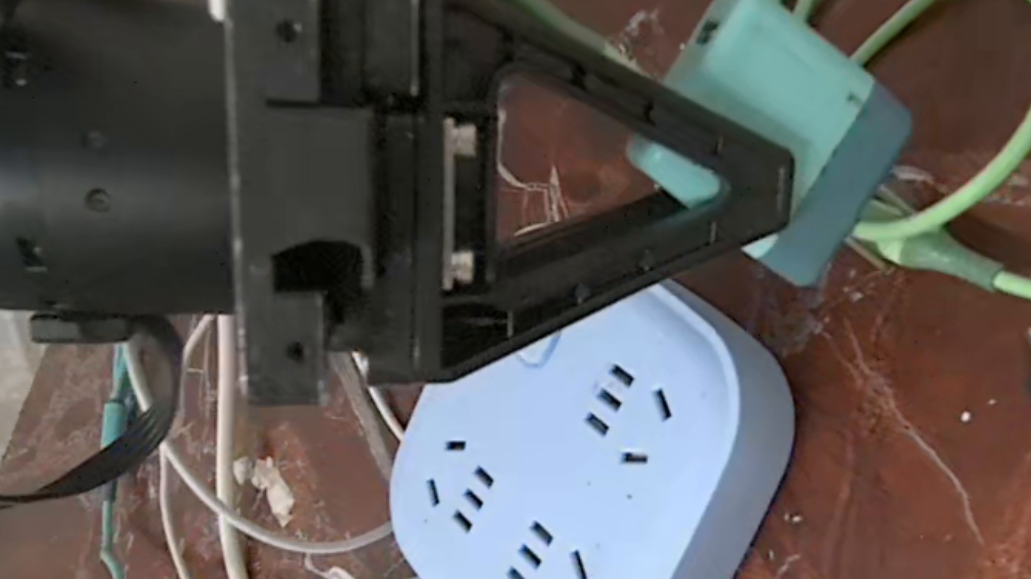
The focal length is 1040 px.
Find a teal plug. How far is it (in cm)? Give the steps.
Location: (802, 99)
Edge pixels: (675, 60), (865, 206)
Size in pixels = sqrt((865 - 675)**2 + (206 - 60)**2) = 240 px
Actual size ~ 4.7 cm
Distance from the camera = focal length * actual size / size in pixels = 1040 * 4.7 / 240 = 20.4 cm
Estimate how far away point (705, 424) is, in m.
0.234
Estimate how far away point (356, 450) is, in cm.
36.2
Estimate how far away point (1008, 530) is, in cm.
21.9
